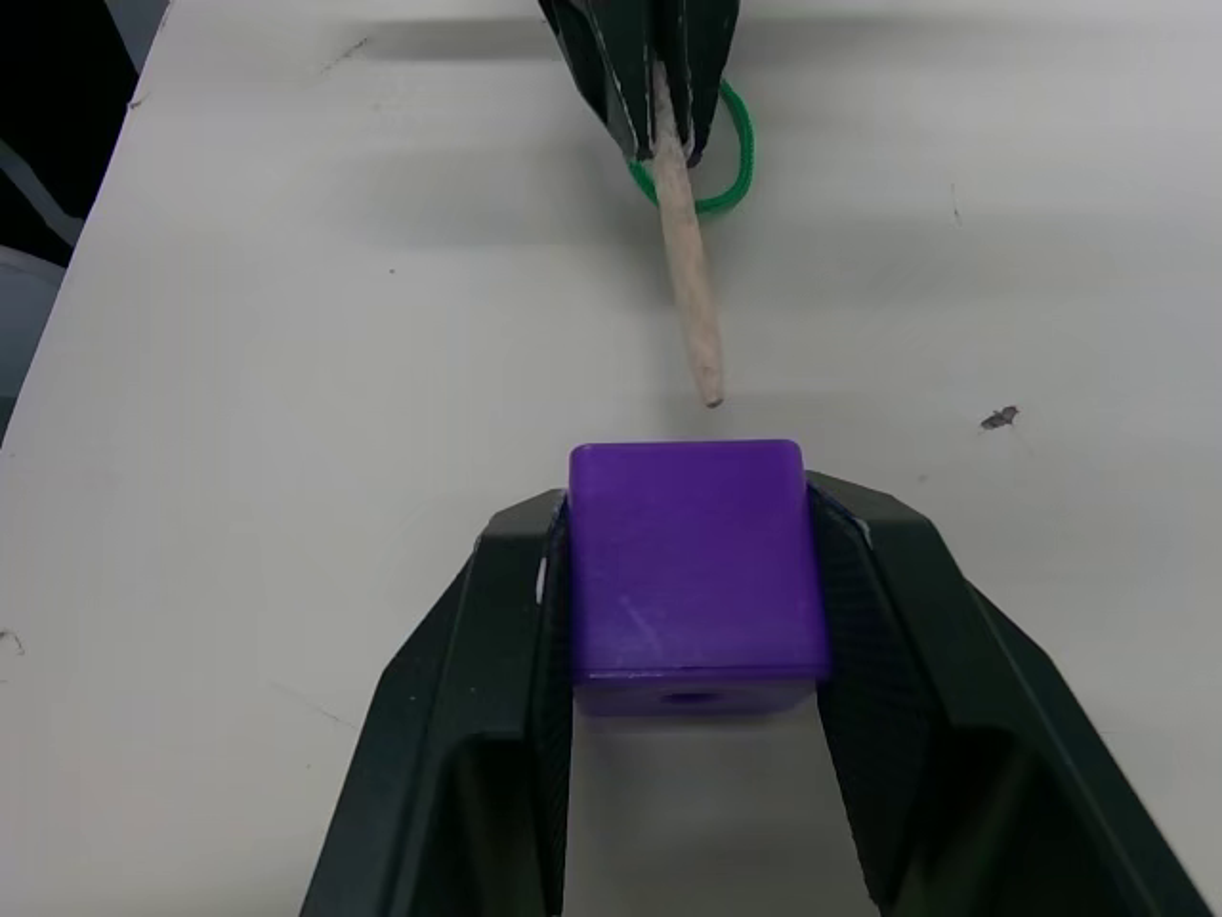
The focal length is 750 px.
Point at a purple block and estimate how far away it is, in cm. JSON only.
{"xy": [695, 556], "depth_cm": 8.2}
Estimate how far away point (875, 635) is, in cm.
7.0
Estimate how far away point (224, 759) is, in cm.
9.6
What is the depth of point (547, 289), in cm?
13.0
